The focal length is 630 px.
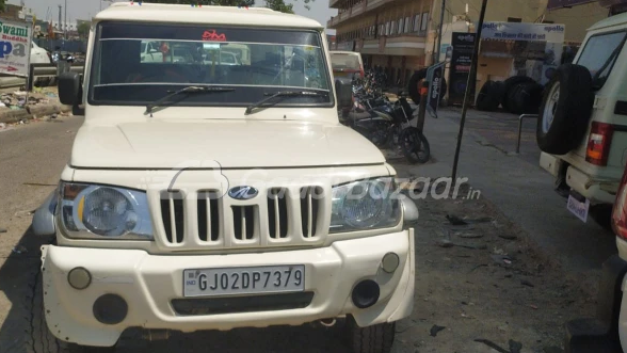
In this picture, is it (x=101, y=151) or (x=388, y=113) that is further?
(x=388, y=113)

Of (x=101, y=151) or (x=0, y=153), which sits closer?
(x=101, y=151)

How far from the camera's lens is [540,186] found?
320 inches

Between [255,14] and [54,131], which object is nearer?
[255,14]

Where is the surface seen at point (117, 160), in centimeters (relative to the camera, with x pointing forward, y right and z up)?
(276, -86, 7)

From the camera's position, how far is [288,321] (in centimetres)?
279

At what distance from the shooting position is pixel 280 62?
4.10 meters

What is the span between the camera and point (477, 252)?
5565 millimetres

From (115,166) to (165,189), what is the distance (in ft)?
0.82

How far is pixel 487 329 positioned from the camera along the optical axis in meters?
3.91

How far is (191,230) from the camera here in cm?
264

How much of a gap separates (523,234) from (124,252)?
4242 mm

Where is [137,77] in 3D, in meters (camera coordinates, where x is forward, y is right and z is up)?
(3.92, -1.10, 0.62)

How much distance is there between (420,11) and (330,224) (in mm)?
35277

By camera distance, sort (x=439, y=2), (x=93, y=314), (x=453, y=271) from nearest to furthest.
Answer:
(x=93, y=314), (x=453, y=271), (x=439, y=2)

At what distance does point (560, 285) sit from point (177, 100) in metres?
3.12

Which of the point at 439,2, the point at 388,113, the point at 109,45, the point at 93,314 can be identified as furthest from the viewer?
the point at 439,2

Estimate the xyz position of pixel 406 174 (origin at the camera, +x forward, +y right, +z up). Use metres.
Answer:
(9.41, 1.40, 0.03)

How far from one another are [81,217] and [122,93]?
143cm

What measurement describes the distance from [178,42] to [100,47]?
0.49m

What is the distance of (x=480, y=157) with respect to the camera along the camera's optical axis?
10.4m

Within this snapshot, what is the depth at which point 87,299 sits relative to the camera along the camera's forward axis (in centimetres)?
257

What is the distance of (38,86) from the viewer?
60.1 ft
